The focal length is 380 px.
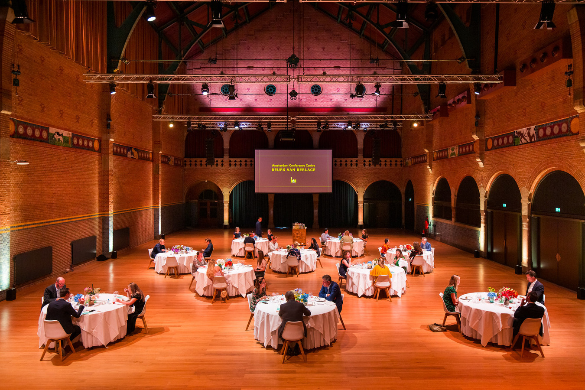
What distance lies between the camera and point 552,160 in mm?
9984

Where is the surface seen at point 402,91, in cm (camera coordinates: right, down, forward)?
(655, -617, 2270)

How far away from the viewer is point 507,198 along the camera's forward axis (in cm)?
1247

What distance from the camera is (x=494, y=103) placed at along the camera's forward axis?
42.5 ft

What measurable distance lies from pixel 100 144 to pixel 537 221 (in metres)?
14.2

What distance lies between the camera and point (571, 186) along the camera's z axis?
9523mm

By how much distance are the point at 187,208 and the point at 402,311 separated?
18773 millimetres

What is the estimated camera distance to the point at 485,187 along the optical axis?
13594mm

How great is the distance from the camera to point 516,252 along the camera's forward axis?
12.0m

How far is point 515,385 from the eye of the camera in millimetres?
5074

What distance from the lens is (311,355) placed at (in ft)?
19.9

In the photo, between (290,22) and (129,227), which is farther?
(290,22)

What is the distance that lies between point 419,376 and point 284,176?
1699 centimetres

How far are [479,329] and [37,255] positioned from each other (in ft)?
34.8

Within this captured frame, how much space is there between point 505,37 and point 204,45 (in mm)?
16112

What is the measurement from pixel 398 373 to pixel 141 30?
16.6 meters

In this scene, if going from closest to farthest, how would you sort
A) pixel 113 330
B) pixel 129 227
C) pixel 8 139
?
pixel 113 330
pixel 8 139
pixel 129 227

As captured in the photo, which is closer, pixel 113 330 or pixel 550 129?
pixel 113 330

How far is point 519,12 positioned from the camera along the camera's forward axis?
37.7 feet

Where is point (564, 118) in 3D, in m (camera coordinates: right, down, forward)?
(6.75, -1.91, 9.48)

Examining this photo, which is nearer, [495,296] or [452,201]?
[495,296]

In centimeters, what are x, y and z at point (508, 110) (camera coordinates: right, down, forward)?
(683, -266, 1208)

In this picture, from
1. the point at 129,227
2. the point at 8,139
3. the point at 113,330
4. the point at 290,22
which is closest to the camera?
the point at 113,330
